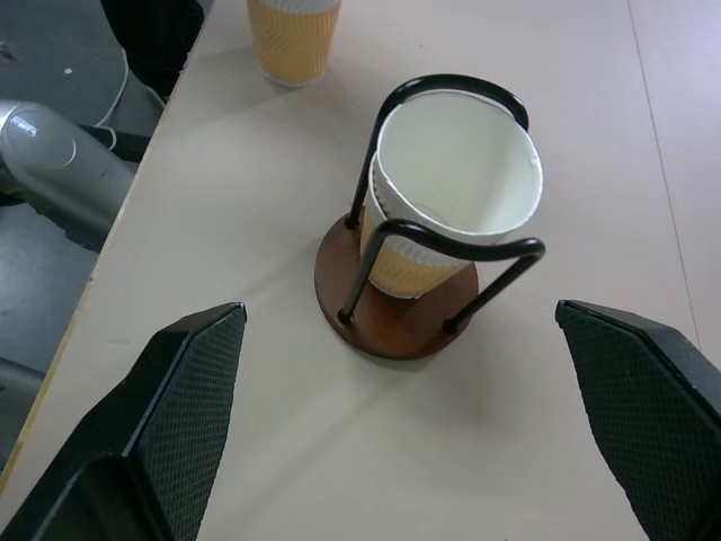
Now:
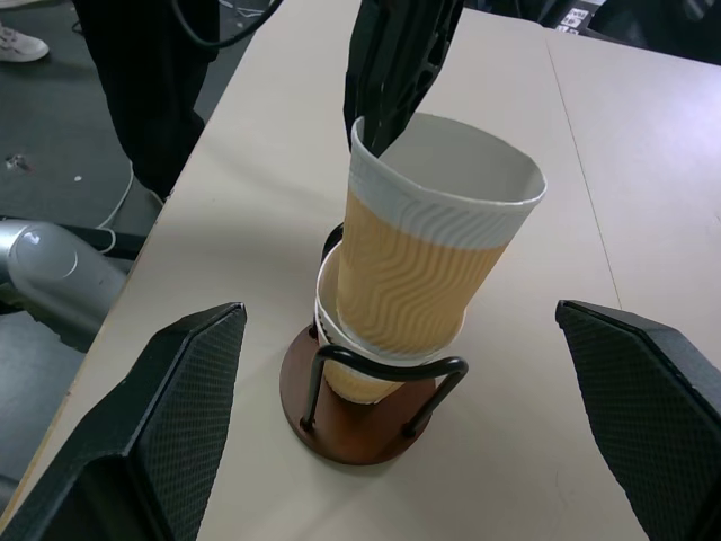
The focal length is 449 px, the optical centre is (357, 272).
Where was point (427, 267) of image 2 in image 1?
moved
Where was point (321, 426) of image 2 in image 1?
[359, 319]
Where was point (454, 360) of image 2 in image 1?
[531, 241]
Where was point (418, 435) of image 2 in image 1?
[459, 333]
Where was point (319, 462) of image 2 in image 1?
[355, 356]
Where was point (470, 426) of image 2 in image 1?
[513, 325]
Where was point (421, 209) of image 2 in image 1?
moved
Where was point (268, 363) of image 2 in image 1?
[298, 253]
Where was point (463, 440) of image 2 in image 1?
[506, 338]
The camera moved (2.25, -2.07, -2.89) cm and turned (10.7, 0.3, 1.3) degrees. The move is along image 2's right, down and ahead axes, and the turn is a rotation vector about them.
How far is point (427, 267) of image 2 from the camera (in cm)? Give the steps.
In image 1: it moved, so can't triangulate
Estimated depth ≈ 16.1 cm
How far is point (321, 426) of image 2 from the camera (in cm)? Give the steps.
In image 1: (359, 319)
Lens distortion: small
Corrected for the turn = (359, 319) rotated by (-10.7, -0.3, -1.3) degrees = (359, 406)
Shift in x = 359 − 321 = 38 px
Pixels from centre = 359 − 357 = 2 px
Depth = (focal length × move right − pixels from centre × move ahead) ÷ shift = (449 × 2.25 − 2 × (-2.89)) ÷ 38 = (1010.25 − (-5.78)) ÷ 38 = 1016.03 ÷ 38 = 26.7 cm
